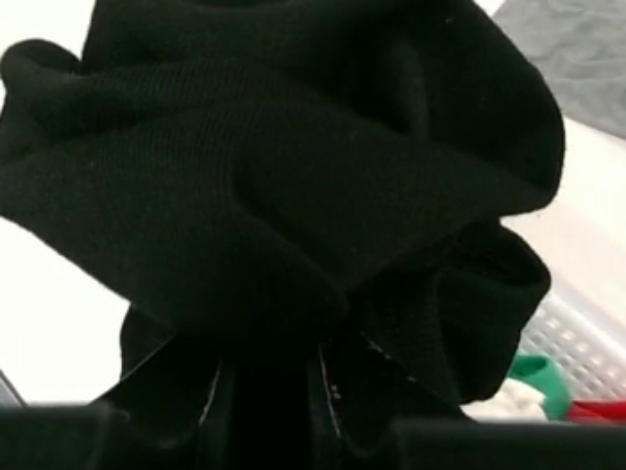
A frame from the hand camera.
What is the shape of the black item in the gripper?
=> Irregular, bunched and folded
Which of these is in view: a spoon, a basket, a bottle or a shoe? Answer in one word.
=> Basket
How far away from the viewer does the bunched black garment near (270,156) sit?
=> It's about 10.0 centimetres away.
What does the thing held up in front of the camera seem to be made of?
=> It seems to be made of soft knitted fabric.
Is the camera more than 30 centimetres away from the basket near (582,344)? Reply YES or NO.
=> YES
